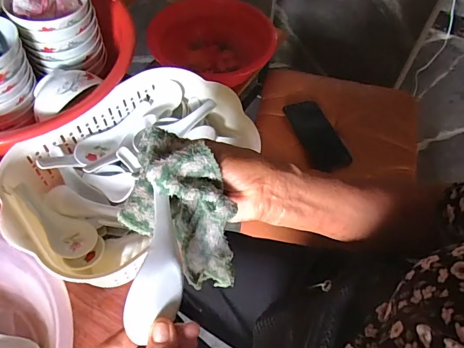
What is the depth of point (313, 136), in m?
0.746
